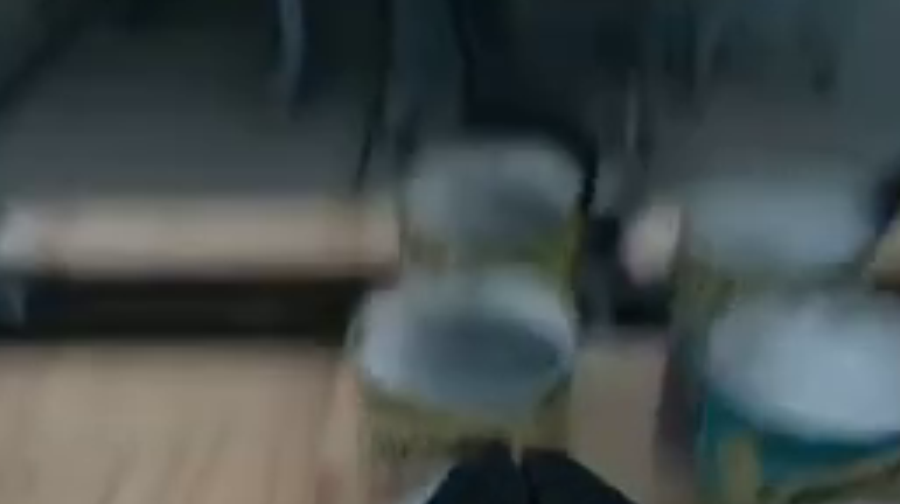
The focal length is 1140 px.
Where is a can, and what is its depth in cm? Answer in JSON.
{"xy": [828, 386], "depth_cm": 30.7}
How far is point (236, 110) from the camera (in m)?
3.17
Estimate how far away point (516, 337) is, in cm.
33.1
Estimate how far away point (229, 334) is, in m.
0.76
